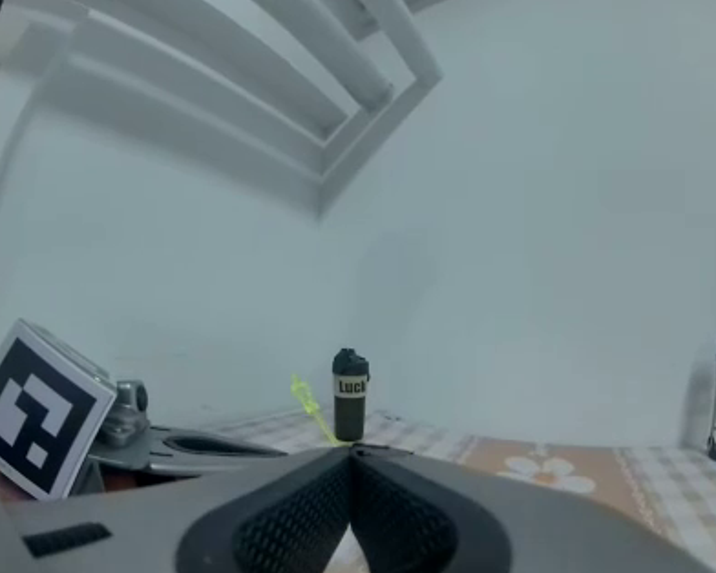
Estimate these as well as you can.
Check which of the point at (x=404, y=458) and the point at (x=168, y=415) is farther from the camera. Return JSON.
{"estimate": "point at (x=168, y=415)"}
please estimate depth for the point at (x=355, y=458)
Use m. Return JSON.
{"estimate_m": 0.091}
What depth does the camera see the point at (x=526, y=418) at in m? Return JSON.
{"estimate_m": 0.539}
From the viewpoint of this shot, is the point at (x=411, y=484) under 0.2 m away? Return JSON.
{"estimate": true}
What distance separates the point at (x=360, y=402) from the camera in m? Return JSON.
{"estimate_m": 0.594}
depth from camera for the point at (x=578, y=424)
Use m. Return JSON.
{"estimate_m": 0.472}
